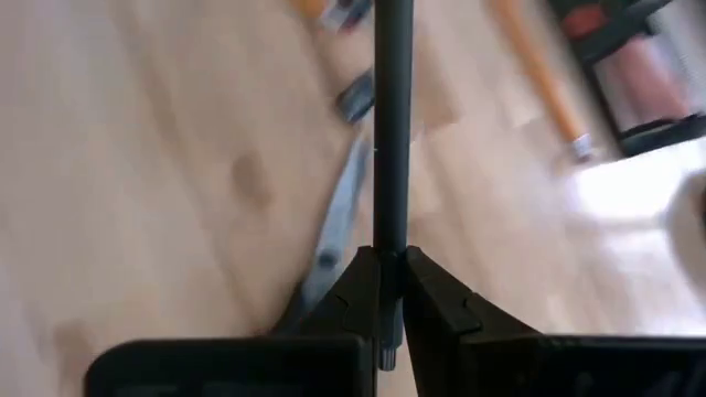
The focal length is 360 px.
The depth of the thin black pen at (393,110) is 9.5 cm.
Depth-wise, of the spot at (195,102) and the spot at (634,57), the nearer is the spot at (195,102).
The camera is separated from the spot at (403,314) by 9.4 cm.
From the viewpoint of this photo, the spot at (95,261) is 17.4 cm away.
